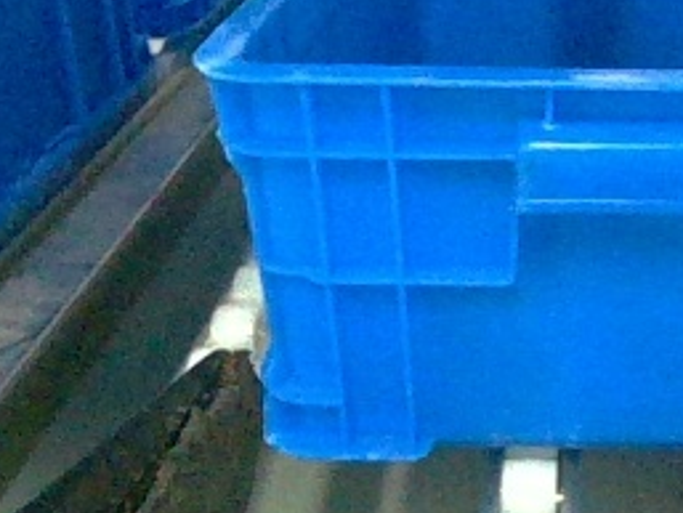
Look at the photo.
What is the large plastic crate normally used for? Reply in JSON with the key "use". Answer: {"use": "storing and carrying items"}
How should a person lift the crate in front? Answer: With both hands, under the rim
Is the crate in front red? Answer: No, the crate in front is blue.
Is the blue crate located at column 673, row 155 or is point column 91, row 118 the farther one from the camera? Use a full sentence. Answer: Measured from the camera, the farther of the blue crate located at column 673, row 155 and point column 91, row 118 is point column 91, row 118.
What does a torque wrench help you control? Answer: How tightly a bolt is fastened
Please identify which of point column 556, row 431 and point column 30, row 227 is nearest the camera. Use a full sentence. Answer: Of point column 556, row 431 and point column 30, row 227, the lower depth value goes to point column 556, row 431.
whats closer to the camera point column 33, row 9 or point column 543, row 344
Use a full sentence. Answer: The nearer to the camera, of point column 33, row 9 and point column 543, row 344, is point column 543, row 344.
